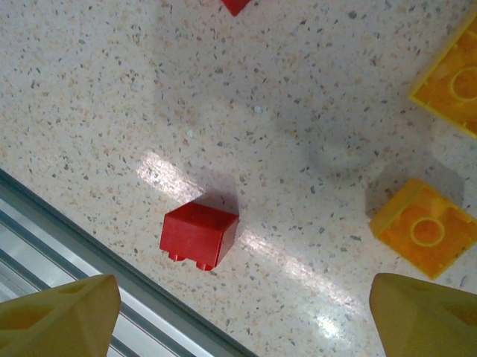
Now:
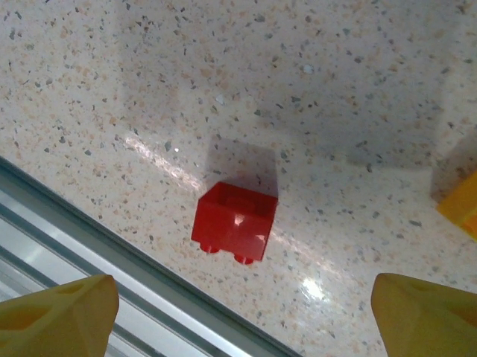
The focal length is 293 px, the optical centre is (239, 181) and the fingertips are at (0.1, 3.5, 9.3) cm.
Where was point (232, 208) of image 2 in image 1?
[192, 222]
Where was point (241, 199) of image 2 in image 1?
[205, 216]
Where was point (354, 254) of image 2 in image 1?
[306, 266]
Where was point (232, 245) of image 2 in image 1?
[194, 254]
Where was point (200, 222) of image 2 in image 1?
[166, 234]
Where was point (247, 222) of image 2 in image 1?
[206, 235]
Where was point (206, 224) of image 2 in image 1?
[171, 235]
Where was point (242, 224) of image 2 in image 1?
[202, 236]
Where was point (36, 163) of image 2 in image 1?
[45, 187]
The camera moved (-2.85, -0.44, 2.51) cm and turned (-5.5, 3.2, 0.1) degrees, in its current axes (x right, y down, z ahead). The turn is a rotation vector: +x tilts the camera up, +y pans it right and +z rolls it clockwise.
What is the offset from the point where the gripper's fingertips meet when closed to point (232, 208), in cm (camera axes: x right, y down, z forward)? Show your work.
In image 1: (192, 222)
Lens distortion: small
Without the rotation = (192, 222) rotated by (5.5, -3.2, -0.1) degrees = (176, 194)
Parallax in x = 176 - 232 = -56 px
Pixels from centre = 176 - 239 = -63 px
Depth = (focal length * move right - pixels from centre * move ahead) / parallax = (293 * (-2.85) - (-63) * 2.51) / (-56) = (-835.05 - (-158.13)) / (-56) = -676.92 / (-56) = 12.1 cm
Right of the camera = (x - centre x) * depth / focal length = (232 - 239) * 12.1 / 293 = -0.3 cm
Down from the camera = (y - centre y) * depth / focal length = (208 - 181) * 12.1 / 293 = 1.1 cm
Offset = (right, down, depth) - fingertips = (-0.3, 1.1, 12.1) - (0.1, 3.5, 9.3) = (-0.4, -2.4, 2.8) cm
Between the fingers? no
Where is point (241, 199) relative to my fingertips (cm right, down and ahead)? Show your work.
In image 1: (205, 216)
Lens distortion: small
Without the rotation = (205, 216) rotated by (5.5, -3.2, -0.1) degrees = (189, 188)
Parallax in x = 189 - 241 = -52 px
Pixels from centre = 189 - 239 = -50 px
Depth = (focal length * move right - pixels from centre * move ahead) / parallax = (293 * (-2.85) - (-50) * 2.51) / (-52) = (-835.05 - (-125.5)) / (-52) = -709.55 / (-52) = 13.6 cm
Right of the camera = (x - centre x) * depth / focal length = (241 - 239) * 13.6 / 293 = 0.1 cm
Down from the camera = (y - centre y) * depth / focal length = (199 - 181) * 13.6 / 293 = 0.8 cm
Offset = (right, down, depth) - fingertips = (0.1, 0.8, 13.6) - (0.1, 3.5, 9.3) = (0.0, -2.7, 4.3) cm
Between the fingers? no
